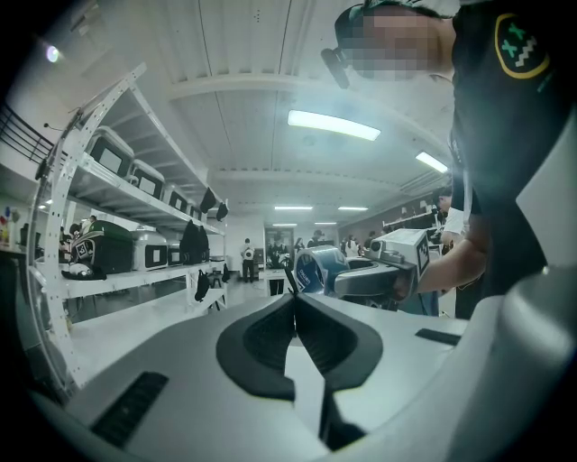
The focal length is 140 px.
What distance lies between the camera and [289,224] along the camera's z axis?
4937 mm

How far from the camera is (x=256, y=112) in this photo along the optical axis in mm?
1416

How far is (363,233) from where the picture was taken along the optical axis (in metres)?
4.706

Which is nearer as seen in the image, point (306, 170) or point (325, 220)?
point (306, 170)

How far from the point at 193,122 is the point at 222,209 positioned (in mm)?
1347

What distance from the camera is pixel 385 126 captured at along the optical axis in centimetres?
150.7

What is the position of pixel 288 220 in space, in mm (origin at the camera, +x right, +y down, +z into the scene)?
(-82, -316, 4938)

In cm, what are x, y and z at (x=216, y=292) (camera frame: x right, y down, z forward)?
(-98.4, 85.3, 159.9)

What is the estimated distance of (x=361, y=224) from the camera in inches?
194.16

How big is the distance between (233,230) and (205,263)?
370.6cm

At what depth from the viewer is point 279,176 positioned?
2894mm

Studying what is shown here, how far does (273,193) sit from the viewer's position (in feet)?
12.727

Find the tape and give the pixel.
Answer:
(315, 270)

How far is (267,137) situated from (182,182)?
142.2cm

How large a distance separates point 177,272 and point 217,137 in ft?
6.634

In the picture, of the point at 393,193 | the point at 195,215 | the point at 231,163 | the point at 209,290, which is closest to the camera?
the point at 195,215

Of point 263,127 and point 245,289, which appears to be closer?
point 263,127

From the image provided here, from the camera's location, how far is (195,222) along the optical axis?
3.500 ft
